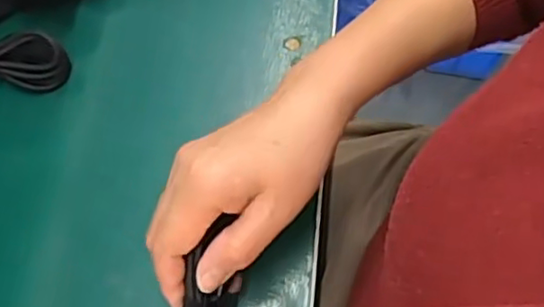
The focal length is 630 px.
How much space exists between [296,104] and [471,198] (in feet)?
0.390

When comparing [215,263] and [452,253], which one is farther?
[215,263]

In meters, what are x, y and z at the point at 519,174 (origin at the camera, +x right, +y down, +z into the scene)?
(0.092, 0.007, 0.234)

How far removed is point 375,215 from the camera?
480mm

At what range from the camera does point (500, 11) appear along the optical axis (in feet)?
1.295

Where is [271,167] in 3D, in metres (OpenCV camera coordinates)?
(0.000, 0.006, 0.314)

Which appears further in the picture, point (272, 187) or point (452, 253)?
point (272, 187)

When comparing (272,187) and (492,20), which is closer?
(272,187)

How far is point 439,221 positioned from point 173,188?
0.135m

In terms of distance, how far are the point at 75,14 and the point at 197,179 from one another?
0.226 meters

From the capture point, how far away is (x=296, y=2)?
459 millimetres

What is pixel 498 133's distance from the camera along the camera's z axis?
0.804 ft

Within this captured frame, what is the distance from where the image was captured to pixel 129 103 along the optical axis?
1.469 ft

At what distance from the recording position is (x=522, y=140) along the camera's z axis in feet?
0.772

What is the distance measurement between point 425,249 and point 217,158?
0.110 m

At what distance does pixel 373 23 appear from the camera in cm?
37.8

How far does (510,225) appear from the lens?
0.765 feet

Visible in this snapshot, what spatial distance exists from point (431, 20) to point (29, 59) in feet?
0.891

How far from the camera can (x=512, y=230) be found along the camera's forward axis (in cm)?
23.3

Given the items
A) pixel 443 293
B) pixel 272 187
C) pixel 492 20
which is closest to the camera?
pixel 443 293

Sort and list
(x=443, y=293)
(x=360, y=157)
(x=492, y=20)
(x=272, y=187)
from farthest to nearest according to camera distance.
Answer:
(x=360, y=157)
(x=492, y=20)
(x=272, y=187)
(x=443, y=293)

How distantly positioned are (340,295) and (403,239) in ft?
0.646

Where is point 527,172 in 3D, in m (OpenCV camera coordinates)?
(0.094, 0.007, 0.232)
